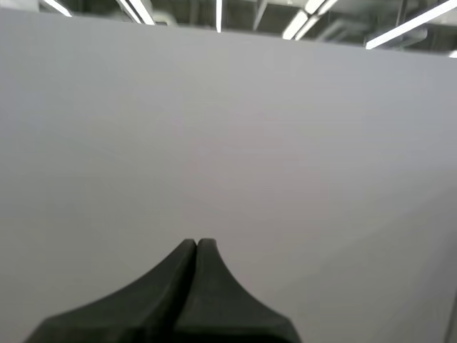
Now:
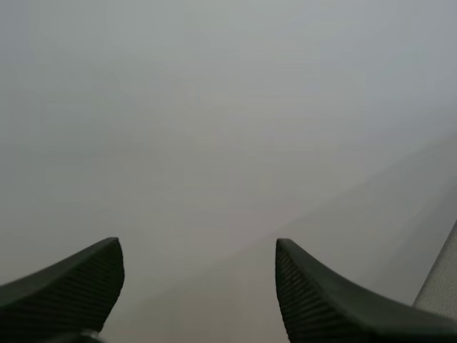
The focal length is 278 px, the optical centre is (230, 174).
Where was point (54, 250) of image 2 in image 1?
[92, 289]
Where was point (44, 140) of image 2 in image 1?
[104, 192]
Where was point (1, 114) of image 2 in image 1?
[78, 171]
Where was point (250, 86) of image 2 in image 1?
[266, 155]
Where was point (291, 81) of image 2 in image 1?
[298, 152]
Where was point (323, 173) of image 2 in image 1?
[329, 227]
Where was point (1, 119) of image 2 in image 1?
[77, 175]
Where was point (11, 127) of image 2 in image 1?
[82, 181]
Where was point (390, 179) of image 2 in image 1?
[389, 235]
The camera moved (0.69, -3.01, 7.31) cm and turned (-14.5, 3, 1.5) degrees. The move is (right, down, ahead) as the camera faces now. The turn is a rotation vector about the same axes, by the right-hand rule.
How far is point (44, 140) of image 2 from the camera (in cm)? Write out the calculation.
In image 1: (104, 192)
Lens distortion: small
Without the rotation = (104, 192) rotated by (14.5, -3, -1.5) degrees = (84, 124)
Disparity in x = 84 − 44 = 40 px
Pixels from centre = 84 − 230 = -146 px
Depth = (focal length × move right − pixels from centre × move ahead) ÷ disparity = (278 × 0.69 − (-146) × 7.31) ÷ 40 = (191.82 − (-1067.26)) ÷ 40 = 1259.08 ÷ 40 = 31.5 cm
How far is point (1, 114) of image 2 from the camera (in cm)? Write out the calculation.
In image 1: (78, 171)
Lens distortion: small
Without the rotation = (78, 171) rotated by (14.5, -3, -1.5) degrees = (52, 102)
Disparity in x = 52 − 1 = 51 px
Pixels from centre = 52 − 230 = -178 px
Depth = (focal length × move right − pixels from centre × move ahead) ÷ disparity = (278 × 0.69 − (-178) × 7.31) ÷ 51 = (191.82 − (-1301.18)) ÷ 51 = 1493 ÷ 51 = 29.3 cm
